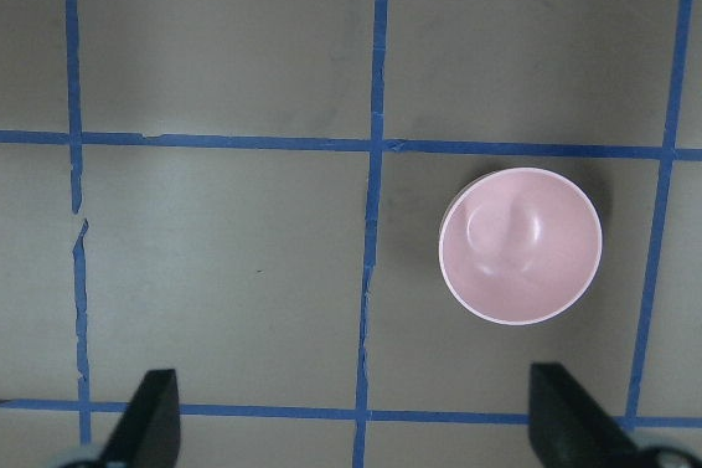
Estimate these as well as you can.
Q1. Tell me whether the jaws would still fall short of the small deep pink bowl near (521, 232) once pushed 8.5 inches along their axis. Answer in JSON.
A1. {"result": true}

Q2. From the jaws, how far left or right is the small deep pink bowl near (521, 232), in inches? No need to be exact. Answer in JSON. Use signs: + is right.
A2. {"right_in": 6}

